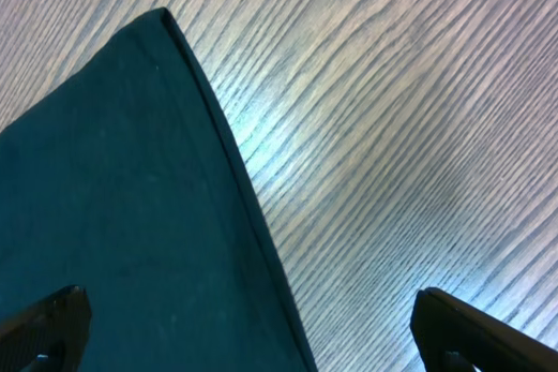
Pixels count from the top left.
Lateral offset, tool tip to the dark fabric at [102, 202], in metres?
Answer:
left: 0.098m
What is the remaining forward travel for the fingers to reach the dark fabric, in metres?
Answer:
about 0.127m
